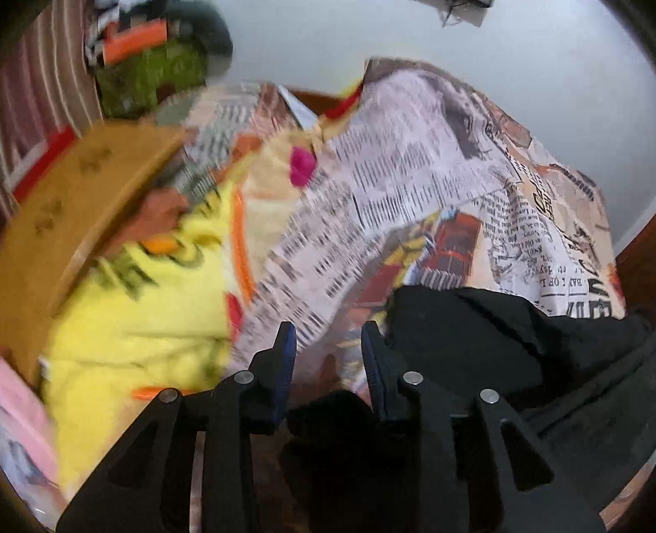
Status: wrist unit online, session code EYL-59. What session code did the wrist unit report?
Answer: The wrist unit reported session code EYL-59.
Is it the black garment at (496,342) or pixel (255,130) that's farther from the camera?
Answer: pixel (255,130)
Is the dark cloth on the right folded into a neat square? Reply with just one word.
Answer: No
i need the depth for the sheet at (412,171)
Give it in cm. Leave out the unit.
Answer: 24.8
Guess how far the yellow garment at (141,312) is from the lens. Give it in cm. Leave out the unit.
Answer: 12.2
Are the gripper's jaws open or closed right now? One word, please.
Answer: Open
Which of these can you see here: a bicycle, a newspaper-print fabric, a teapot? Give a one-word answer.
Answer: Fabric
